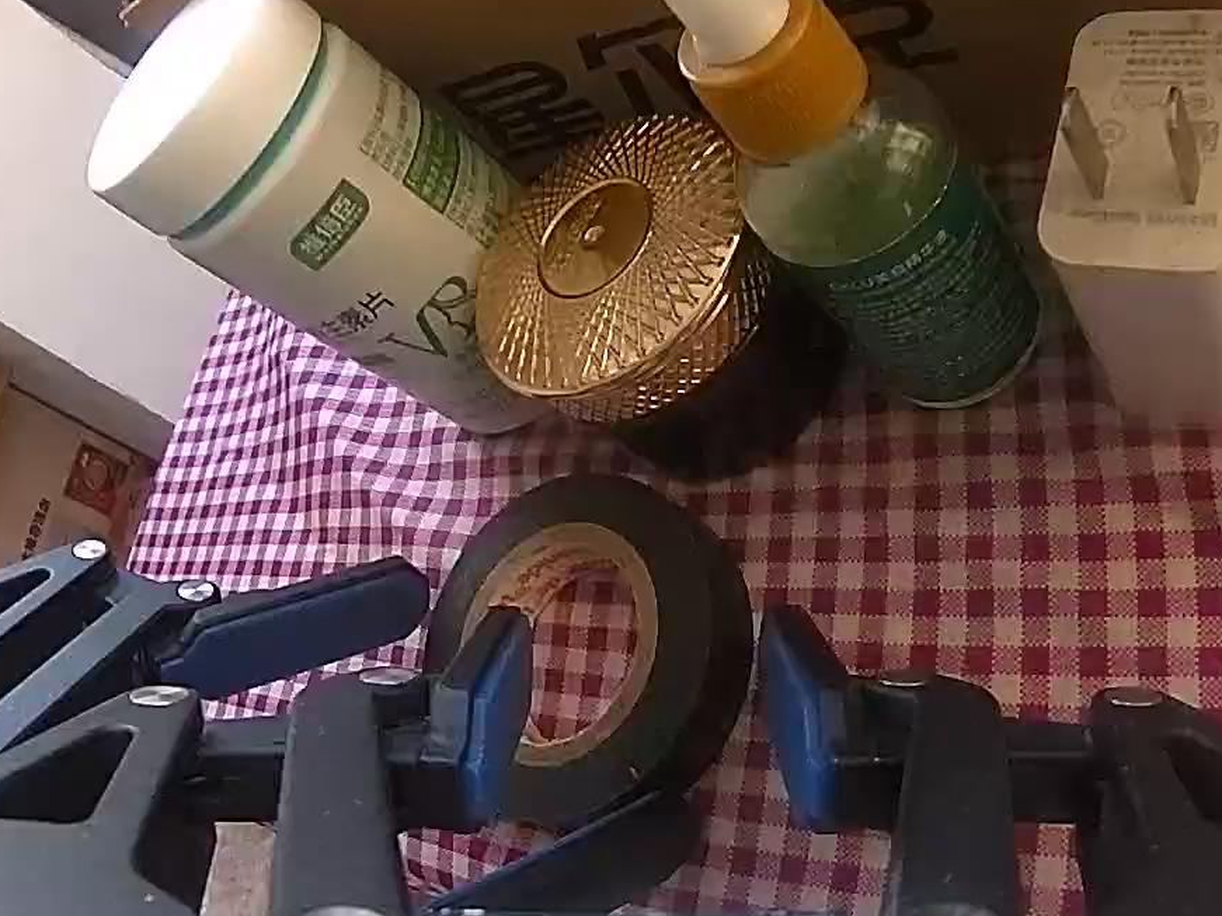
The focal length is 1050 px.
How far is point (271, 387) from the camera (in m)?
0.294
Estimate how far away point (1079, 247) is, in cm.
12.0
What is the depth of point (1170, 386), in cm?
13.9
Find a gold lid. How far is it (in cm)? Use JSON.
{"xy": [612, 300], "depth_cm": 16.5}
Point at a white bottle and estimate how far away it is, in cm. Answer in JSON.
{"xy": [261, 142], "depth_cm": 15.6}
